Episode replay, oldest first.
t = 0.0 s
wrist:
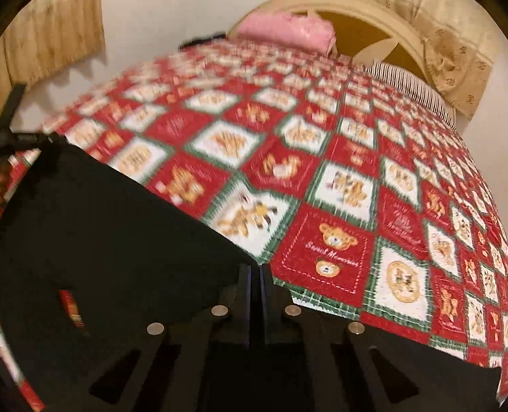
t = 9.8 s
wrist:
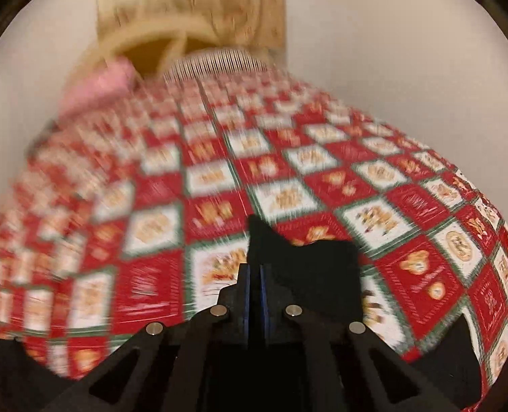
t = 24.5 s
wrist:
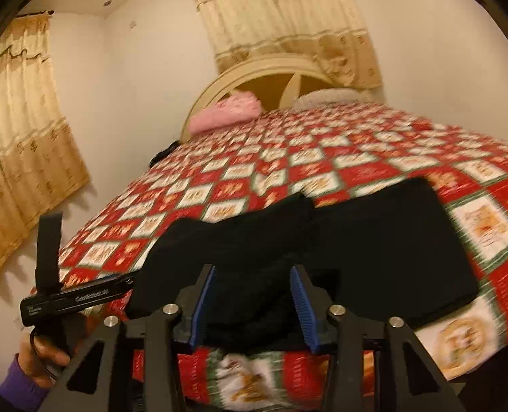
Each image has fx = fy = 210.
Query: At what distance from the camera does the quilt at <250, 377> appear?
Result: Around 4.8in.
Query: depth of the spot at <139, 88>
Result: Around 69.8in.
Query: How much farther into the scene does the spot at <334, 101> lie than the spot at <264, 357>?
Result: Around 46.8in.
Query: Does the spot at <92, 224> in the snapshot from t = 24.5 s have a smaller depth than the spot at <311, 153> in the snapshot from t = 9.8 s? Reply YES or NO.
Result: NO.
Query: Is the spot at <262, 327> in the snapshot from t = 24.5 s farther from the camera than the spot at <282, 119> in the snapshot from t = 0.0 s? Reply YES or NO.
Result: NO.
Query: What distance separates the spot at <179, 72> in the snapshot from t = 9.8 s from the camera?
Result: Around 41.9in.
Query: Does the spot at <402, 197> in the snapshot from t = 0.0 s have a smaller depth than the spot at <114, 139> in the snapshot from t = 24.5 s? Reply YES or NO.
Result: YES.
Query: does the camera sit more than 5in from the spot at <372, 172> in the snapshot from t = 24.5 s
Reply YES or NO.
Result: YES.
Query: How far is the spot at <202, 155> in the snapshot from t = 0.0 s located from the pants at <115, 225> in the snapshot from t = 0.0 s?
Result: Around 6.1in.
